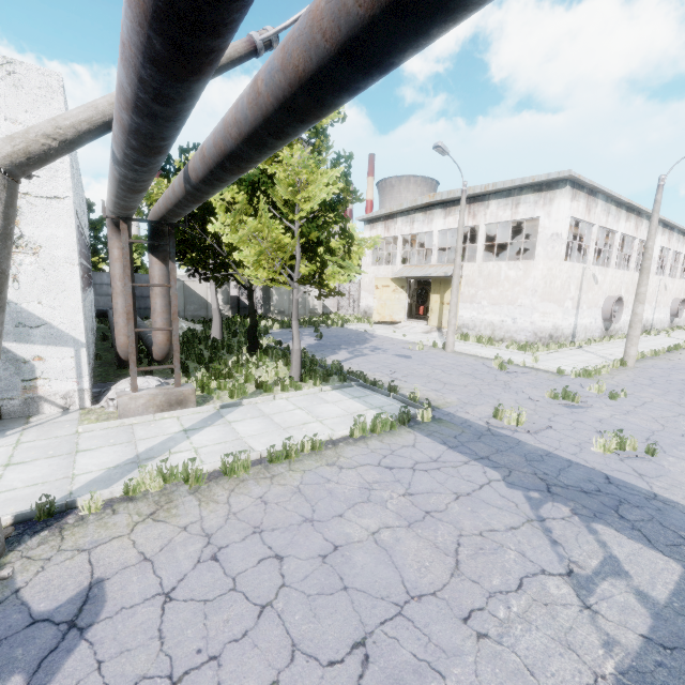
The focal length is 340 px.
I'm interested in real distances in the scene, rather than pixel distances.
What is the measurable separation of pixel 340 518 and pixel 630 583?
3706 millimetres

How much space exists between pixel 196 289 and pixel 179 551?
25.5m

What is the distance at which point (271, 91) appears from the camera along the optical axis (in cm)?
273

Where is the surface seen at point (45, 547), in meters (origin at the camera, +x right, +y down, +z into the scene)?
(-3.82, 2.64, 4.41)

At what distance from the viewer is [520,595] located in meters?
3.98

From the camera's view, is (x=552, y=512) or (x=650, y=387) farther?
(x=650, y=387)

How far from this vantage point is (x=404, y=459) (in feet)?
23.0

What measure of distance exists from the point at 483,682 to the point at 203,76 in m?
5.43

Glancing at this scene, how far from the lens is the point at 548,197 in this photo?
20.3 metres

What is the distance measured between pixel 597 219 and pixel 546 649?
26.5m

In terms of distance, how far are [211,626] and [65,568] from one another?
208 cm

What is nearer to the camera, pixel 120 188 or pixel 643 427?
pixel 120 188

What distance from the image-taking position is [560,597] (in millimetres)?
3973

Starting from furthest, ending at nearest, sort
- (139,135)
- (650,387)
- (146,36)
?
(650,387)
(139,135)
(146,36)

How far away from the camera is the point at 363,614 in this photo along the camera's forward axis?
12.1 feet

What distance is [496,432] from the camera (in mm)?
8508

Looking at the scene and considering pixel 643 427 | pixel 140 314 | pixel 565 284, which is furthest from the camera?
pixel 140 314

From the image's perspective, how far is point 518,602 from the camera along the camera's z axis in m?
3.90

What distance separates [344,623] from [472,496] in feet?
10.5

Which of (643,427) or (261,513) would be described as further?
(643,427)

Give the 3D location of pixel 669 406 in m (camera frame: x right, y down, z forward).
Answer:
(10.63, 2.07, 11.13)

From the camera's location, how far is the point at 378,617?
12.0 ft

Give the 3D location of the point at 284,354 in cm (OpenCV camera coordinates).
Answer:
(-267, 56, 1566)
